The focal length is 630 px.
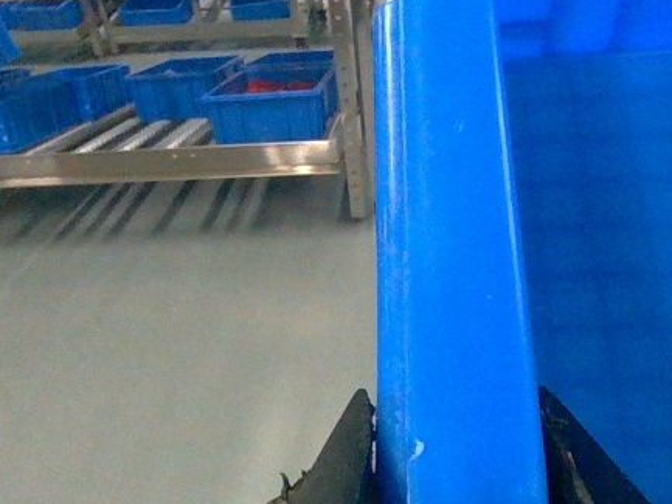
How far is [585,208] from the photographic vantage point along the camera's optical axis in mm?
251

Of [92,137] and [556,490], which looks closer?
[556,490]

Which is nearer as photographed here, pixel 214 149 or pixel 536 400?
pixel 536 400

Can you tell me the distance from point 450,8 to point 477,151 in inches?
1.14

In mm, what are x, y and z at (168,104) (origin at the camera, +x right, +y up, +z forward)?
(-596, 530, 2342)

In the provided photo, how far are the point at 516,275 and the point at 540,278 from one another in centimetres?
17.5

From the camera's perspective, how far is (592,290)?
0.24 meters

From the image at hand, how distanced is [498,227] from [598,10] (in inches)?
8.52

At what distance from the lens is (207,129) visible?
2106 millimetres

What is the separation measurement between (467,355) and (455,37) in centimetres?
5.2

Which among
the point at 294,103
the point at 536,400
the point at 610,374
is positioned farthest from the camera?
the point at 294,103

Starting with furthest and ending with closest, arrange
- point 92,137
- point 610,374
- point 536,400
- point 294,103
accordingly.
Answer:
point 92,137, point 294,103, point 610,374, point 536,400

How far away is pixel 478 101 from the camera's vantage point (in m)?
0.09

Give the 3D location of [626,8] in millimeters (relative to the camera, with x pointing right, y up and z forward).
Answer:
(121, 102, 253)

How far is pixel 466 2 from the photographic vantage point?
102mm

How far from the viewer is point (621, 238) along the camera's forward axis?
9.55 inches

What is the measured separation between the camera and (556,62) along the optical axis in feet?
0.92

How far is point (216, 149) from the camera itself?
1893 mm

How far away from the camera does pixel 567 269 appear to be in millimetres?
243

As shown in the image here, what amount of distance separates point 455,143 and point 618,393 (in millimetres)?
170

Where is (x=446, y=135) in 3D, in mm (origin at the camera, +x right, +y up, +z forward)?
(16, 17, 90)
